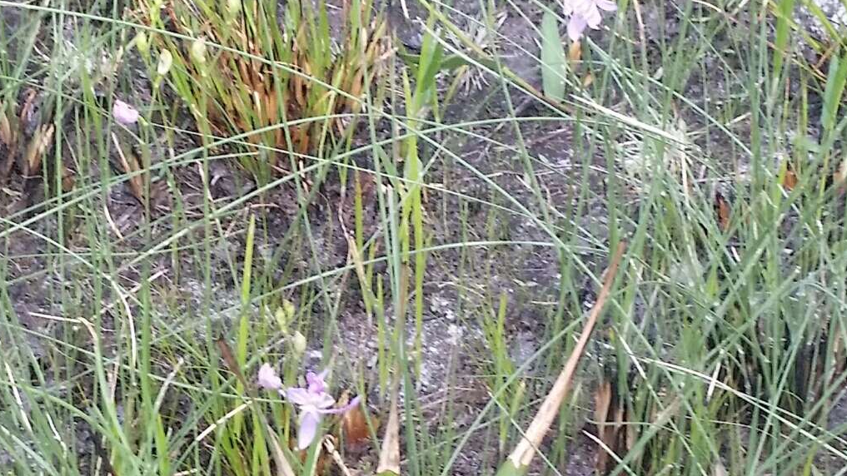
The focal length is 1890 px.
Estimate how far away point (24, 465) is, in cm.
76.6
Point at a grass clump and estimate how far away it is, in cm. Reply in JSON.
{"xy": [261, 56], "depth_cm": 92.0}
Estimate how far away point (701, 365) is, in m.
0.795
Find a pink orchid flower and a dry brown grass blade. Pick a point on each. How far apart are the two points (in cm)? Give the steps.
Pink orchid flower: at (305, 400), depth: about 73.6 cm
Dry brown grass blade: at (565, 374), depth: about 71.6 cm
Offset in the image plane: about 9.8 cm
Depth offset = 73.6 - 71.6 = 2.0 cm
Straight-line distance = sqrt(offset in the image plane^2 + depth offset^2) = sqrt(9.8^2 + 2.0^2) = 10.0 cm
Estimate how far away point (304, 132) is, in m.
0.946
